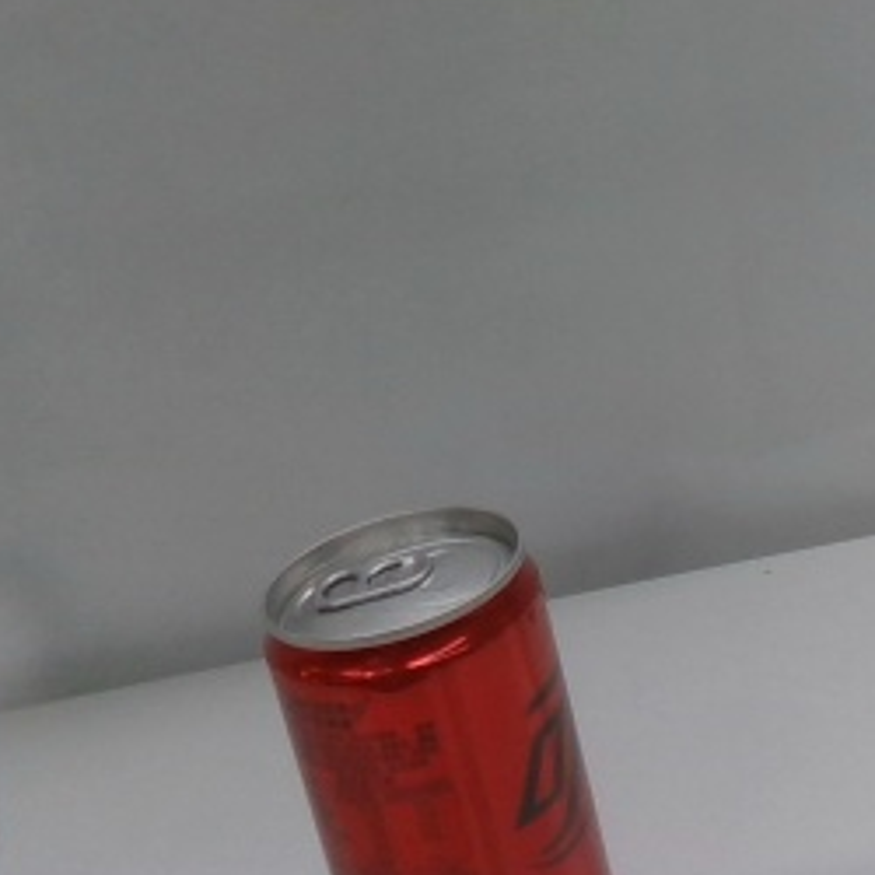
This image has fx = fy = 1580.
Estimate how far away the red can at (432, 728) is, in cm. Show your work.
Actual size ≈ 5.5 cm
Edge pixels: (297, 760), (570, 697)
Apparent size = √((570 - 297)² + (760 - 697)²) = 280 px
Depth = focal length × actual size / apparent size = 1580 × 5.5 / 280 = 31.0 cm
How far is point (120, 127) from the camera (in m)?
0.576
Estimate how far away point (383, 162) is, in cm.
58.5
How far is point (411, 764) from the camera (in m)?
0.297
